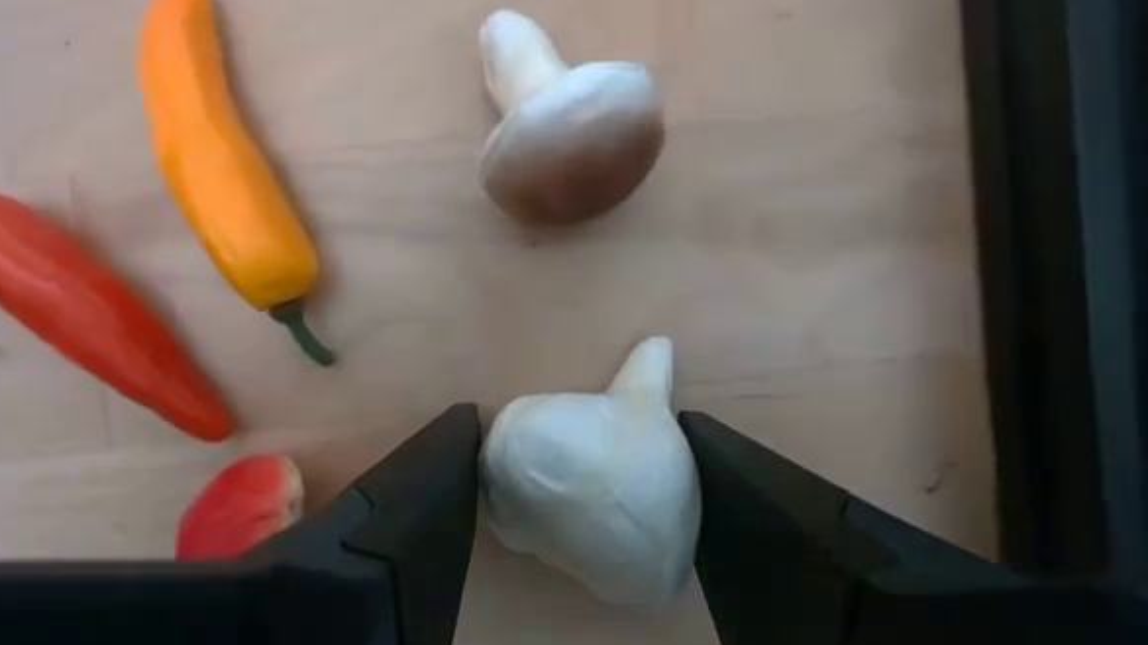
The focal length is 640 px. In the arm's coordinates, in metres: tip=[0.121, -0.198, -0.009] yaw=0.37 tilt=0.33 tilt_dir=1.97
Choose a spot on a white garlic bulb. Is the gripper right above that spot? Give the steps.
White garlic bulb: at (587, 459)
Going straight down, the gripper lands at: (585, 431)
Offset right in the picture ≈ -0.001 m
Offset up in the picture ≈ 0.000 m
Picture right, in the arm's axes = (cos(yaw), sin(yaw)) = (cos(0.37), sin(0.37)) = (0.932, 0.362)
Picture up, in the arm's axes = (-sin(yaw), cos(yaw)) = (-0.362, 0.932)
Move = offset right × picture right + offset up × picture up = -0.001 × (0.932, 0.362) + 0.000 × (-0.362, 0.932) = (-0.001, 0.000) m
Target = tip + move = (0.121, -0.198) + (-0.001, 0.000) = (0.120, -0.198) m
Distance to move = √((-0.001)² + 0.000²) = 0.001 m
Lined up (within 0.02 m)? 0.001 < 0.02, so yes
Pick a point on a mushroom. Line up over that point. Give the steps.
Mushroom: at (574, 144)
Going straight down, the gripper lands at: (585, 431)
Offset right in the picture ≈ -0.004 m
Offset up in the picture ≈ 0.043 m
Picture right, in the arm's axes = (cos(yaw), sin(yaw)) = (cos(0.37), sin(0.37)) = (0.932, 0.362)
Picture up, in the arm's axes = (-sin(yaw), cos(yaw)) = (-0.362, 0.932)
Move = offset right × picture right + offset up × picture up = -0.004 × (0.932, 0.362) + 0.043 × (-0.362, 0.932) = (-0.019, 0.039) m
Target = tip + move = (0.121, -0.198) + (-0.019, 0.039) = (0.102, -0.159) m
Distance to move = √((-0.019)² + 0.039²) = 0.043 m
Already lined up (within 0.02 m)? 0.043 ≥ 0.02, so no
